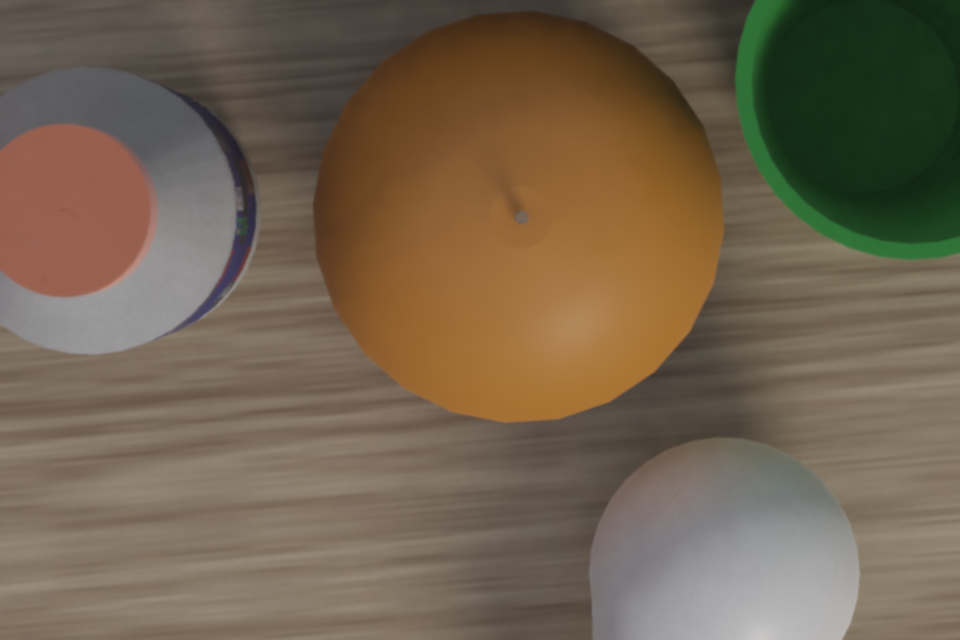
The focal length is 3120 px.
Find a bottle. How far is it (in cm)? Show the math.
Location: (117, 210)
Opposite edges: (130, 73), (130, 347)
Span in the image = 347 − 73 = 274 px
Physical span ≈ 5.0 cm
Distance from the camera = focal length × physical span ÷ span in the image = 3120 × 5.0 ÷ 274 = 56.9 cm
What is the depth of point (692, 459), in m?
0.62
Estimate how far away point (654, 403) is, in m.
0.66
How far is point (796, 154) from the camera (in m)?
0.65
